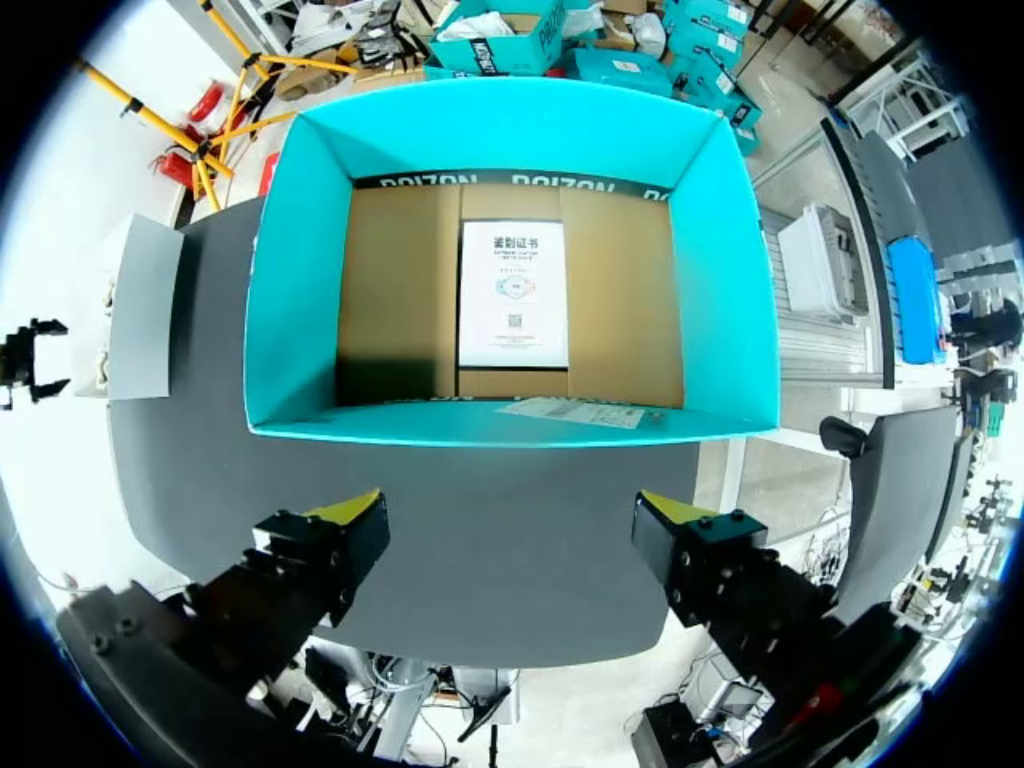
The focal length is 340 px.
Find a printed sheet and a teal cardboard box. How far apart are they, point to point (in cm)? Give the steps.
Printed sheet: at (516, 292), depth: about 34.8 cm
Teal cardboard box: at (306, 288), depth: about 26.8 cm
Difference across the image: about 19.9 cm
Depth difference = 34.8 - 26.8 = 8.0 cm
Straight-line distance = sqrt(difference across the image^2 + depth difference^2) = sqrt(19.9^2 + 8.0^2) = 21.4 cm
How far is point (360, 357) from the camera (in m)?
0.341
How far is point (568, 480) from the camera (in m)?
0.351
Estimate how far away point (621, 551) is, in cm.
35.5
